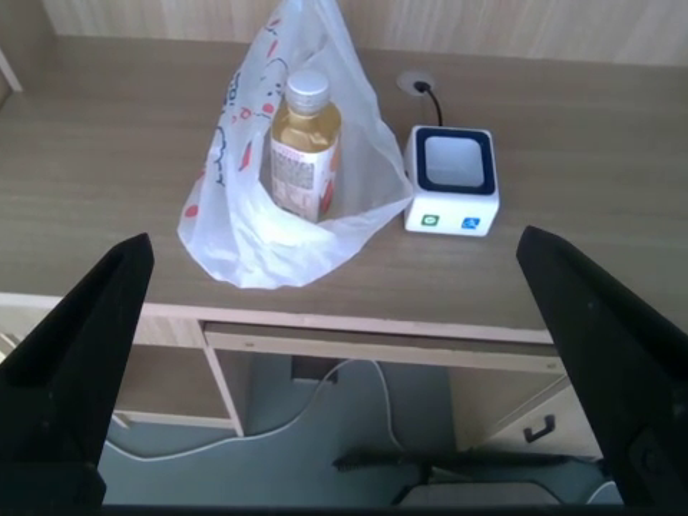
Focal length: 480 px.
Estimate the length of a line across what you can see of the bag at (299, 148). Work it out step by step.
Real span ≈ 21.5 cm
Opposite edges: (220, 119), (411, 190)
Apparent span = √((411 - 220)² + (190 - 119)²) = 204 px
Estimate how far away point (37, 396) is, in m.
0.079
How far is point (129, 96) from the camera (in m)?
0.678
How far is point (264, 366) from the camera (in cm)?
119.6
